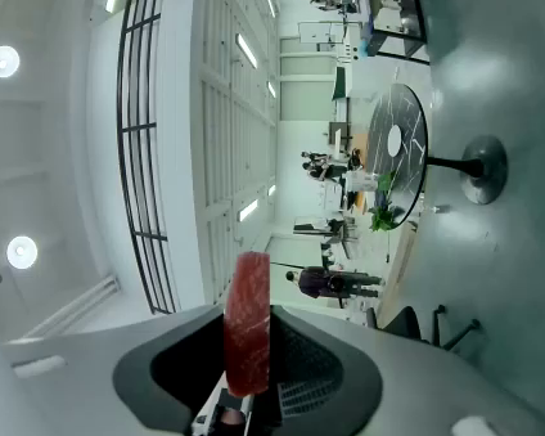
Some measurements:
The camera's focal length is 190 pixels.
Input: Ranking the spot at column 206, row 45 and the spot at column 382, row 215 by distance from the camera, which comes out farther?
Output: the spot at column 206, row 45
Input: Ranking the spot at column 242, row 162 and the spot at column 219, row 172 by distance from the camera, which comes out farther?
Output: the spot at column 242, row 162
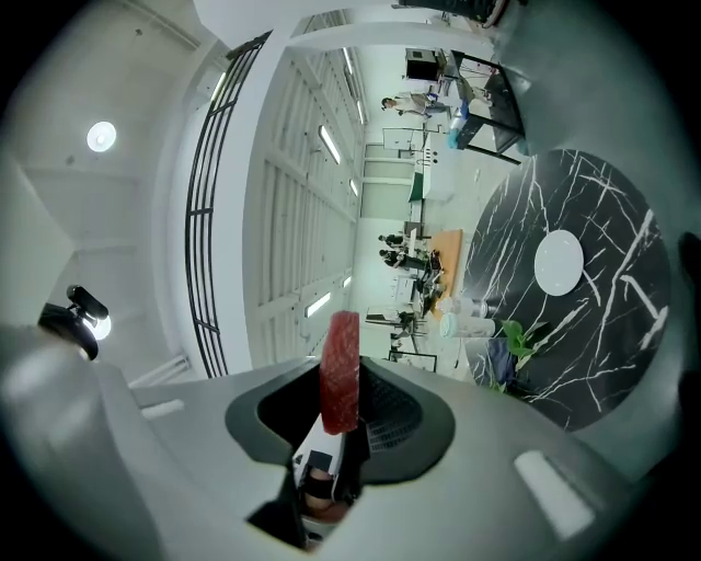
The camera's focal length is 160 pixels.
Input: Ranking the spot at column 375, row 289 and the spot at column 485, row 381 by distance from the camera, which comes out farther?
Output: the spot at column 375, row 289
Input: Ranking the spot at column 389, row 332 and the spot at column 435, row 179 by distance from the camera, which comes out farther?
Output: the spot at column 389, row 332
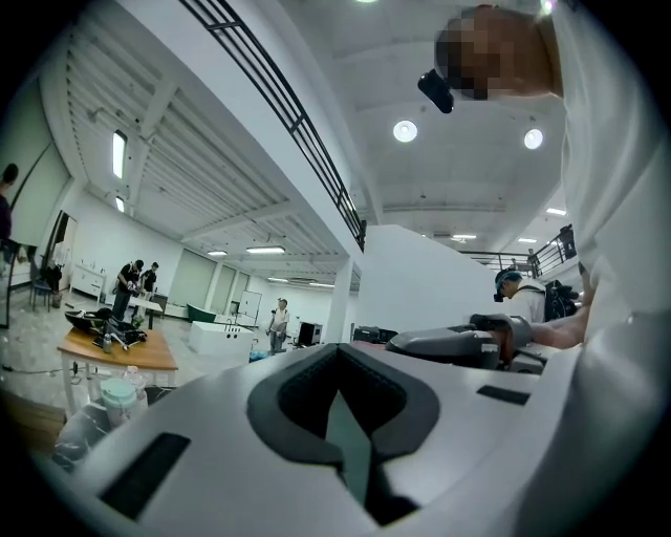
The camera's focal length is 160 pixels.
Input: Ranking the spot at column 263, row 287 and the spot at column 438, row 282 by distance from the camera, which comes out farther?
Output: the spot at column 263, row 287
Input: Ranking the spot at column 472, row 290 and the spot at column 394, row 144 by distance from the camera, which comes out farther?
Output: the spot at column 394, row 144
